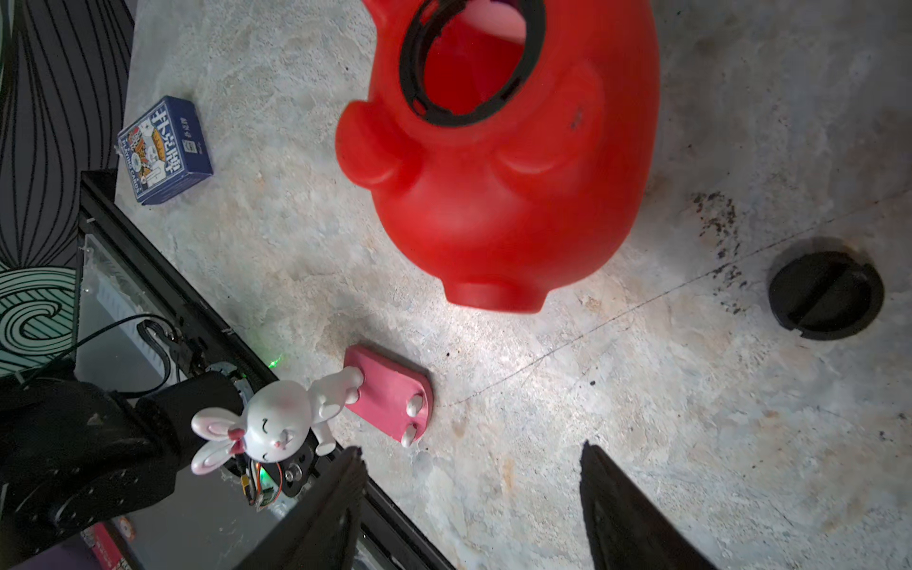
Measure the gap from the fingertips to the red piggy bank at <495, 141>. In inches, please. 3.4 inches.
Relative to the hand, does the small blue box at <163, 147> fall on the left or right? Left.
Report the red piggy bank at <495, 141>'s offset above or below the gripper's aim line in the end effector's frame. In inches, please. 3.2 inches up.
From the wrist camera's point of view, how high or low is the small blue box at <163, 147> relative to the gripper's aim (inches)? 2.4 inches up.
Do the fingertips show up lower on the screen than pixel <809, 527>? No.
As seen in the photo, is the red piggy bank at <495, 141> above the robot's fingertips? Yes.
